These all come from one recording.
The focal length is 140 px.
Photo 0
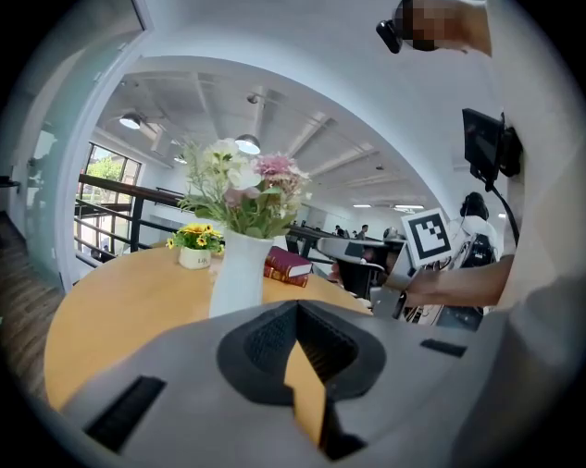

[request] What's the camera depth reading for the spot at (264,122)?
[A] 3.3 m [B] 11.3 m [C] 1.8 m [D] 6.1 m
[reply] [A]
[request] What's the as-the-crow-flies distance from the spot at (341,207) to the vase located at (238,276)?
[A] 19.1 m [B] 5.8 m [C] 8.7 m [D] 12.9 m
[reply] [B]
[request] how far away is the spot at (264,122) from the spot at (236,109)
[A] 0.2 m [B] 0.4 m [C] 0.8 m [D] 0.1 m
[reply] [C]
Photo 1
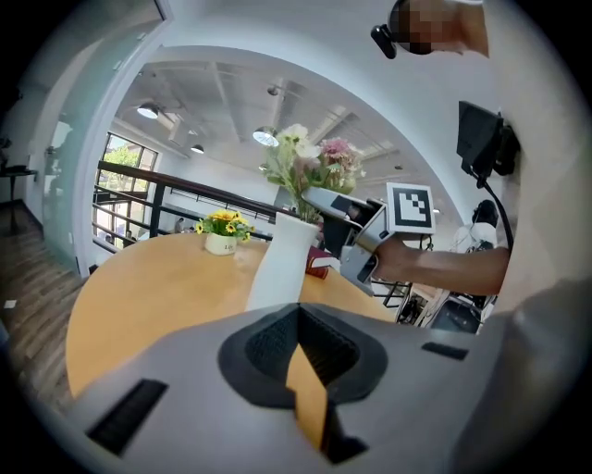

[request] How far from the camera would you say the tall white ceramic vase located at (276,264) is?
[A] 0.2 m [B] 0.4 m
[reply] [A]
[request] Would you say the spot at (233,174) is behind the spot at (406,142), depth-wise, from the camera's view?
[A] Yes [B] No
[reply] [A]
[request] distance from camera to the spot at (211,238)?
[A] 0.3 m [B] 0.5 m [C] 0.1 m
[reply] [B]
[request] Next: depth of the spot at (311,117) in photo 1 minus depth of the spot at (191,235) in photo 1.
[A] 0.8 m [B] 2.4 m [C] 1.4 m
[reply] [B]
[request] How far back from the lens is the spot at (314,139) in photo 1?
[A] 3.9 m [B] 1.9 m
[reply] [A]
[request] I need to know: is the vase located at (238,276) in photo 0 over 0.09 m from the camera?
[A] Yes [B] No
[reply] [A]
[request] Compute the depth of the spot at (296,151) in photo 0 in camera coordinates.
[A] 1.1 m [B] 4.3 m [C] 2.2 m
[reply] [B]
